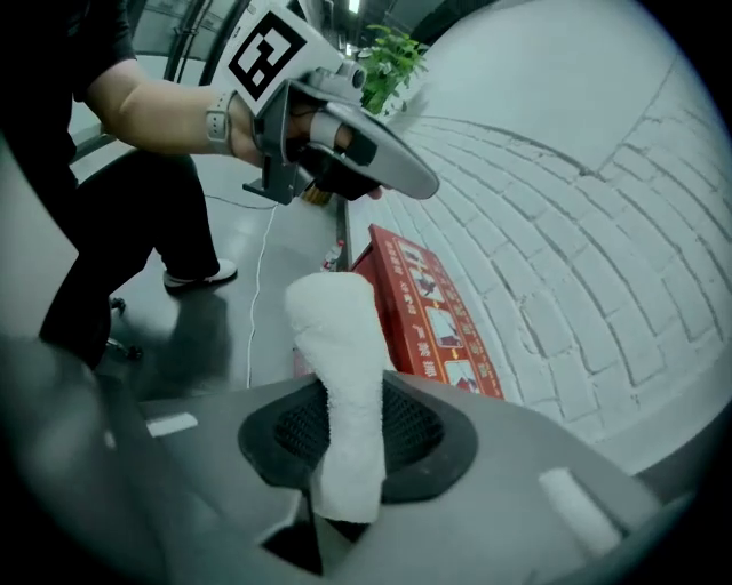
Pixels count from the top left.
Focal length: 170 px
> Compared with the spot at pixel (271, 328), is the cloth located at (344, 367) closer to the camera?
Yes.
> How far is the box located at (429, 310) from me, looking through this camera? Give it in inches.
9.3 in.
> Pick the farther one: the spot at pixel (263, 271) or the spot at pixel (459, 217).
The spot at pixel (263, 271).
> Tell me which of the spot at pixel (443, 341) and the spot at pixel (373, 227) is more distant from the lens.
The spot at pixel (373, 227).
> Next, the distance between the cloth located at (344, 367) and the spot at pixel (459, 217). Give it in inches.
20.4 in.
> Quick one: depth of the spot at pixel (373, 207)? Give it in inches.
38.2 in.
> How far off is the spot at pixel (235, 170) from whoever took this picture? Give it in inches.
41.9 in.
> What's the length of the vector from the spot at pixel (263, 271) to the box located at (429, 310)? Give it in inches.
31.2 in.
